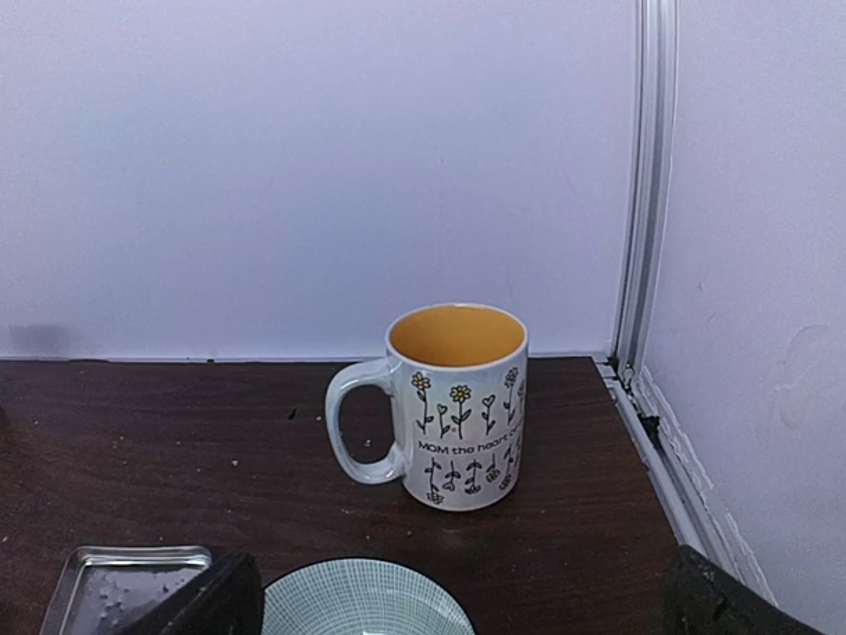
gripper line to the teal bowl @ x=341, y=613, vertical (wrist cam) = Down 12 cm
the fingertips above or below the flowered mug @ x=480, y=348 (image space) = Below
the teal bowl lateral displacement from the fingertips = Left 6 cm
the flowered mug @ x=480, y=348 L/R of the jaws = Right
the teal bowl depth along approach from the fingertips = 7 cm
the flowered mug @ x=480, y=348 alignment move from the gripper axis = Right 2 cm, then down 5 cm
